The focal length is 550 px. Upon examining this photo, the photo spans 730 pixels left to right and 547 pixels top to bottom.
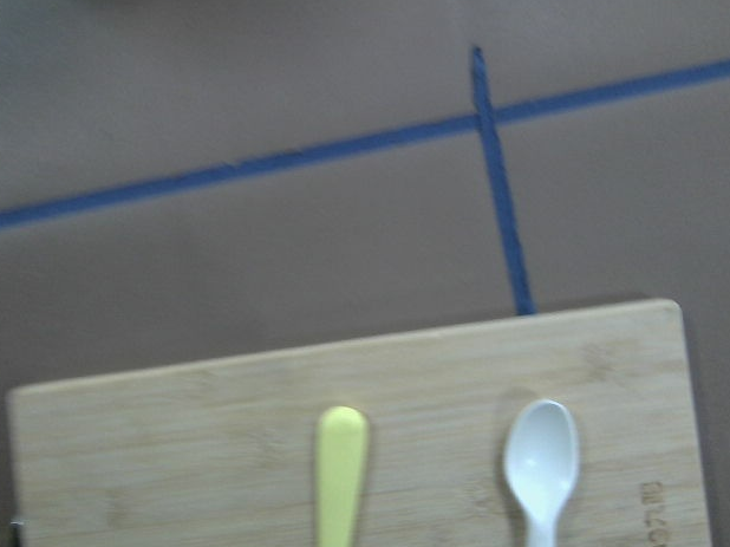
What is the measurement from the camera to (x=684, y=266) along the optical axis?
0.970 feet

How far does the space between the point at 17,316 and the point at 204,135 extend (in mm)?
135

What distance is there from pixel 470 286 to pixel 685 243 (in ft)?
0.386

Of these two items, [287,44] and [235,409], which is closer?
[235,409]

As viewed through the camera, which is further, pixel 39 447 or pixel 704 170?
pixel 704 170

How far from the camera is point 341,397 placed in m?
0.276

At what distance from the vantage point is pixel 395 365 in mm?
277

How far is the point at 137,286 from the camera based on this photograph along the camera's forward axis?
28.3cm

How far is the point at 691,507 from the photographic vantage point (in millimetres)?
274

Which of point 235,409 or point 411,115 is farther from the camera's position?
point 411,115

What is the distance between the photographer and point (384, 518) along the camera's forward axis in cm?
27.4

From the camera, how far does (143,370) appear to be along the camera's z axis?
0.270 metres

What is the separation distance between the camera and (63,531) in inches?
10.35

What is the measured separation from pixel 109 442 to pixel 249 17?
8.98 inches

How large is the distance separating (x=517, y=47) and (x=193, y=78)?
17.3cm

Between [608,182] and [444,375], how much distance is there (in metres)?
0.136

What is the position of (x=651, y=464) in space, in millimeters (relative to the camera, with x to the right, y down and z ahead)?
(143, 96, 275)

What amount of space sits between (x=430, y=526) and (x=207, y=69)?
0.261 meters

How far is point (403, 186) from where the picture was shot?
11.65 inches

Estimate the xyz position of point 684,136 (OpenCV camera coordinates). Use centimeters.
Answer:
(17.1, -7.3, 29.5)

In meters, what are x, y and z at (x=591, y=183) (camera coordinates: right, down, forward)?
(0.121, -0.048, 0.296)
